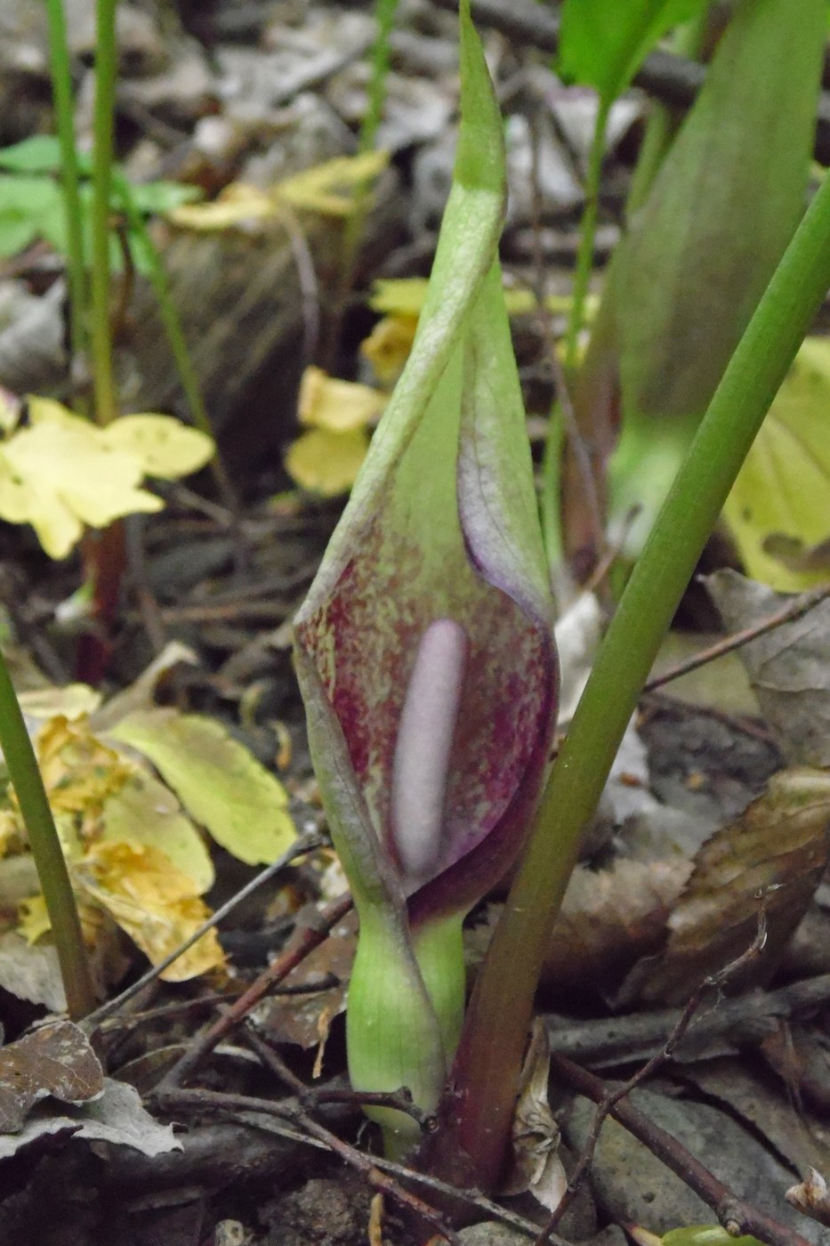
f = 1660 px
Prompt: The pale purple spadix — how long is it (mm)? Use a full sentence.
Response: Measured end to end, the pale purple spadix is approximately 41 millimeters.

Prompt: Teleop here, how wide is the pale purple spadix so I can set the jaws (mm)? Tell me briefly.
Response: Width-wise, the pale purple spadix comes in at 9 millimeters.

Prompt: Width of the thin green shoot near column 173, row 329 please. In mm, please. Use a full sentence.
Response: A grasp on the thin green shoot near column 173, row 329 requires a jaw opening of about 4 millimeters.

